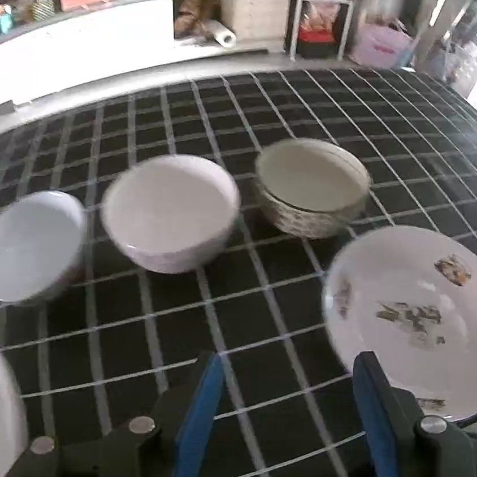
After spinning the image a full circle, would the small patterned bowl at pixel (313, 185) lie left or right of centre?
(a) right
(b) left
-> a
Does the small patterned bowl at pixel (313, 185) fall inside the right half of the frame?
(a) no
(b) yes
-> b
